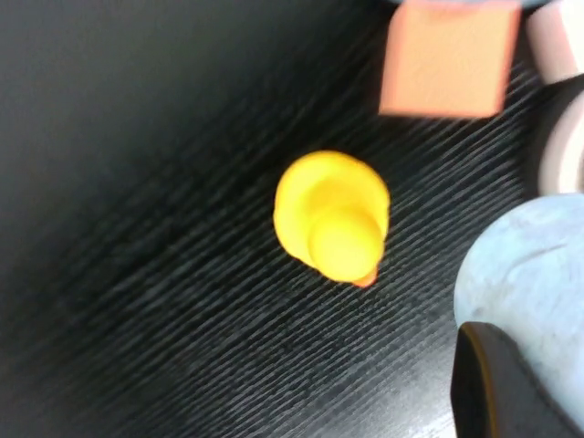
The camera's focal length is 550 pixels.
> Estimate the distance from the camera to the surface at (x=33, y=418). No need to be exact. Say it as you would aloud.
Two hundred sixty-four millimetres.
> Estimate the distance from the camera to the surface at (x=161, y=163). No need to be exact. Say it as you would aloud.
Two hundred forty-four millimetres.
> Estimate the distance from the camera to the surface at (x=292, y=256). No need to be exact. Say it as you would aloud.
Two hundred forty-seven millimetres.
